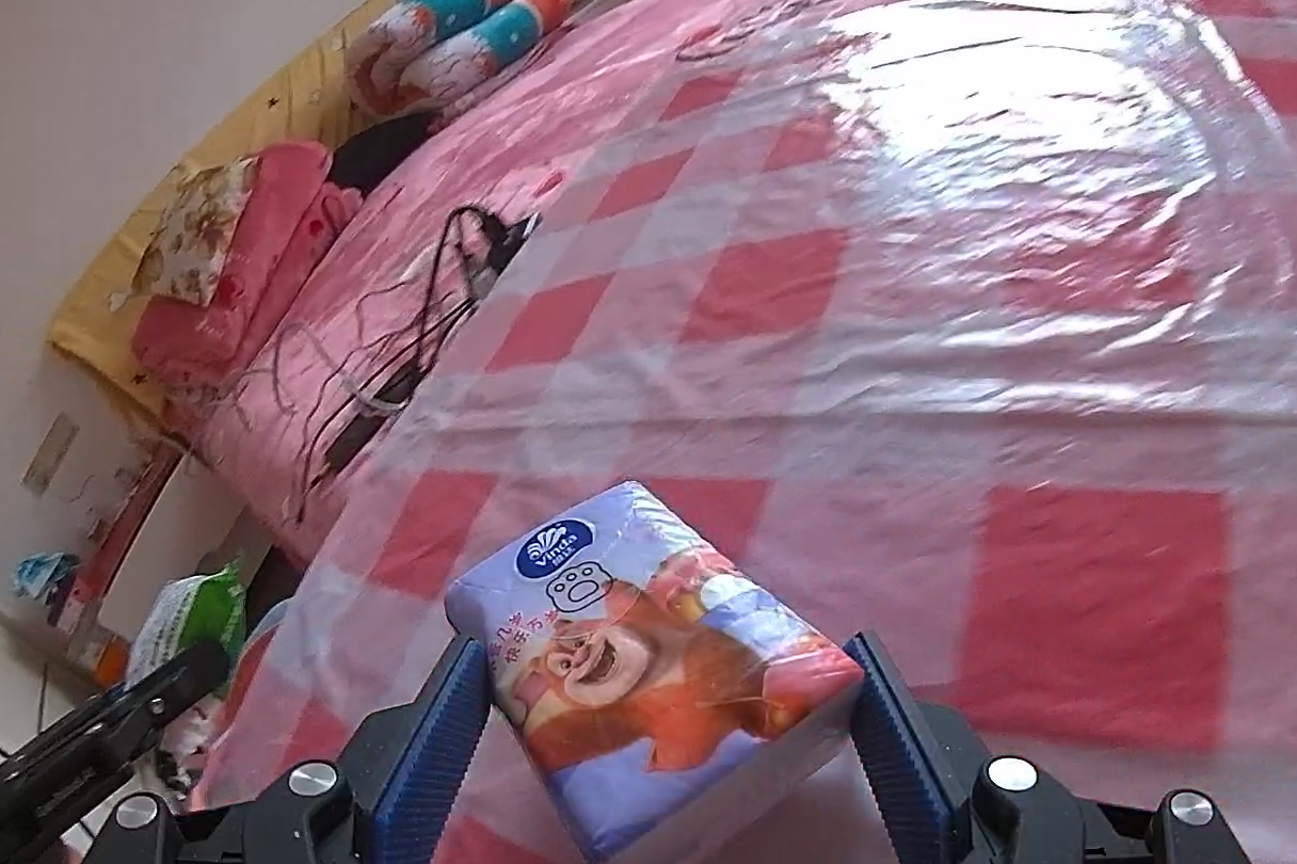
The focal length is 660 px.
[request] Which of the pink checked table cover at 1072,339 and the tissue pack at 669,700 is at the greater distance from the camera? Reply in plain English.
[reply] Of the pink checked table cover at 1072,339 and the tissue pack at 669,700, the more remote from the camera is the pink checked table cover.
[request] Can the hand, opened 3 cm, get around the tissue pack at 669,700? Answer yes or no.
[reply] No
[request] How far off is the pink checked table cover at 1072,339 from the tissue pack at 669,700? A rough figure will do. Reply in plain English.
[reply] The distance from the tissue pack at 669,700 to the pink checked table cover at 1072,339 is 13 cm.
